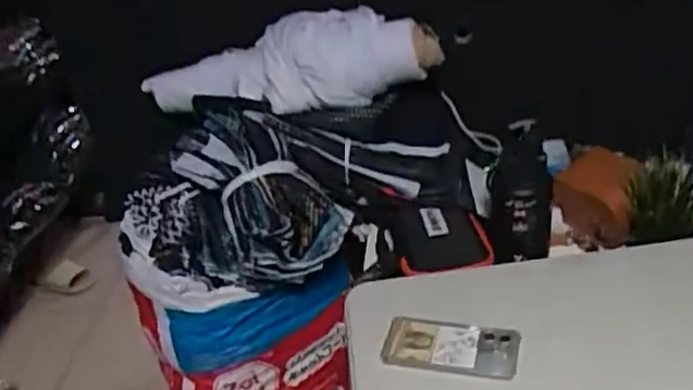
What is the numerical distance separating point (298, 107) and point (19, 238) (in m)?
1.182

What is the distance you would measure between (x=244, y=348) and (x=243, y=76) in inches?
18.03

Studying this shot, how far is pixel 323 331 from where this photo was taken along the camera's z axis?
1310 mm

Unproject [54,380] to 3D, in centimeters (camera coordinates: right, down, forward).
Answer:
(-83.3, 53.5, 206.3)

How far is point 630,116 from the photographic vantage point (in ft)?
4.527

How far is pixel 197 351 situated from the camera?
1190mm

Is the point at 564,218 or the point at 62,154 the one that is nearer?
the point at 564,218

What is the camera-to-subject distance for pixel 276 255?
1.067 meters

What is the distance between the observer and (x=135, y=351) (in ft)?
7.033

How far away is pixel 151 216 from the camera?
1.223 m

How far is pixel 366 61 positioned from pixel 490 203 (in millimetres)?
305

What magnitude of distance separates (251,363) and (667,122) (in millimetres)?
912

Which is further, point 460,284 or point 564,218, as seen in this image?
point 564,218

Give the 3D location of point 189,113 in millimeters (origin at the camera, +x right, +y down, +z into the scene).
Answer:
(-257, -132, 1219)

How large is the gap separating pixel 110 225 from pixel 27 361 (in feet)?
1.810

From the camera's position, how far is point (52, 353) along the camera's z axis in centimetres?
213.7

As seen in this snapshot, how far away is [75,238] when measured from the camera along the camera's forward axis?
8.087 feet

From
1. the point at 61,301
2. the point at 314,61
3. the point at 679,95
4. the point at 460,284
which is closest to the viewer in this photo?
the point at 460,284

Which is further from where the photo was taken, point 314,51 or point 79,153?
point 79,153

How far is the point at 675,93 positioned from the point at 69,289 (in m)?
1.861

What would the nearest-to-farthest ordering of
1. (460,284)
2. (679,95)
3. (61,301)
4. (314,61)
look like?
(460,284)
(314,61)
(679,95)
(61,301)

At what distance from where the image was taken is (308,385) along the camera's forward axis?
1343 millimetres

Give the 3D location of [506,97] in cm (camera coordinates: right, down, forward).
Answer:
(30.1, -18.2, 135.2)
